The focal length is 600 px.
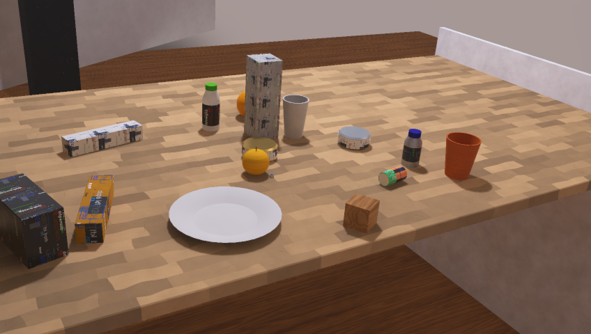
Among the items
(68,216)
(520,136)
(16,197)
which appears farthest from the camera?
(520,136)

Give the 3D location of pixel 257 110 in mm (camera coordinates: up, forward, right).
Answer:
(140, 1500, -95)

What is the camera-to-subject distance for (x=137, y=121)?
1601 millimetres

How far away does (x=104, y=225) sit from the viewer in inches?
42.94

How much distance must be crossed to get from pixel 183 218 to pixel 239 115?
0.605m

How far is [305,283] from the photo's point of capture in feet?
8.323

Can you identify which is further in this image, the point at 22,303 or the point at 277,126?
the point at 277,126

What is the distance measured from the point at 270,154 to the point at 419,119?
0.561 meters

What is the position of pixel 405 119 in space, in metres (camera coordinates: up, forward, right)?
(0.139, 1.758, 0.320)

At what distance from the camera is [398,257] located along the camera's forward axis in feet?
9.066

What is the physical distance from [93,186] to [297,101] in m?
0.605

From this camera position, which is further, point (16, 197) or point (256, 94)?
point (256, 94)

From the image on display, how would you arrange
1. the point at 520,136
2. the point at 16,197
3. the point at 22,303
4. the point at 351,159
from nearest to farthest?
the point at 22,303
the point at 16,197
the point at 351,159
the point at 520,136

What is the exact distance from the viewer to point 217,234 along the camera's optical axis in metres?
1.114

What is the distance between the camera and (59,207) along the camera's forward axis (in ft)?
3.252

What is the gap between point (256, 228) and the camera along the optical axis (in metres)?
1.138

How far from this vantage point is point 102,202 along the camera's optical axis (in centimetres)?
111.7

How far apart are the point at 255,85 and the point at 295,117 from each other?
13.5 cm

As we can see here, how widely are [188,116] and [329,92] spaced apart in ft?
1.653

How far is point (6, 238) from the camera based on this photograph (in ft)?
3.378

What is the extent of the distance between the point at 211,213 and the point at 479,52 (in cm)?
149.4

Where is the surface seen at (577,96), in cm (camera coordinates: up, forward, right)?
(23.0, 196.2, 91.8)
